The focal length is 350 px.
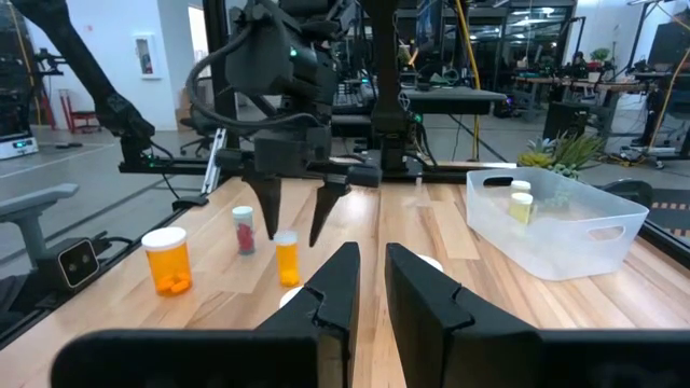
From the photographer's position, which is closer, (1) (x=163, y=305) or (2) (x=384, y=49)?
(1) (x=163, y=305)

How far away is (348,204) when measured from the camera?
0.639 meters

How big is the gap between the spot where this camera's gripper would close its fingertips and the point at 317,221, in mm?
281

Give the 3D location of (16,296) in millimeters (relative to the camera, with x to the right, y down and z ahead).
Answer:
(-351, 109, 373)

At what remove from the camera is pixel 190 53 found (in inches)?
186.88

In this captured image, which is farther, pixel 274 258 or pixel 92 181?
pixel 92 181

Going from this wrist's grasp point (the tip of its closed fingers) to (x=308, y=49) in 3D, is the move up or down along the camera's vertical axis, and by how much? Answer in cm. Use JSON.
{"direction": "up", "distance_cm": 15.4}

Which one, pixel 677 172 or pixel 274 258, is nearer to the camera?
pixel 274 258

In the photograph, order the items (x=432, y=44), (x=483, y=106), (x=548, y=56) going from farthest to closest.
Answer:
(x=548, y=56) > (x=432, y=44) > (x=483, y=106)

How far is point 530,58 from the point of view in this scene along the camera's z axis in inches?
165.02

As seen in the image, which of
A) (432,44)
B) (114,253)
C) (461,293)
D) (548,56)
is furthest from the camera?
(548,56)

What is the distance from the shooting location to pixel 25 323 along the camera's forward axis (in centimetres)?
34.6

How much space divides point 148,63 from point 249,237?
16.317 feet

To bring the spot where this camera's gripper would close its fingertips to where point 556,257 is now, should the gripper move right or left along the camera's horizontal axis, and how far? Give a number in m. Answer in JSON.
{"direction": "right", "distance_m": 0.234}

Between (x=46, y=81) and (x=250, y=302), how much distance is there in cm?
495.4

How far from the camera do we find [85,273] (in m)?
0.398

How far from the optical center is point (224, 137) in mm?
759

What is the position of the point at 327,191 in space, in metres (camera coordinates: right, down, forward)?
(-0.018, -0.005, 0.368)

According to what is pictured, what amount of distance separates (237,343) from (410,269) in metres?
0.057

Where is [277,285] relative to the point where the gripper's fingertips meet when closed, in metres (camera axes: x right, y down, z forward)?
(-0.088, 0.086, 0.300)

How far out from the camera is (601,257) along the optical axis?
408 mm

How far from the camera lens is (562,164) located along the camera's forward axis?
0.619m

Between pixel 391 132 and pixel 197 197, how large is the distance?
15.65 inches

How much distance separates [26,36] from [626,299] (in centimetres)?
513.1

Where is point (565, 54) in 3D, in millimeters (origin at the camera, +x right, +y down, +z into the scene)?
(2590, -1653, 4057)

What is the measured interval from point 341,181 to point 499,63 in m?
4.618

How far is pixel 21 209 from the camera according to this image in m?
0.404
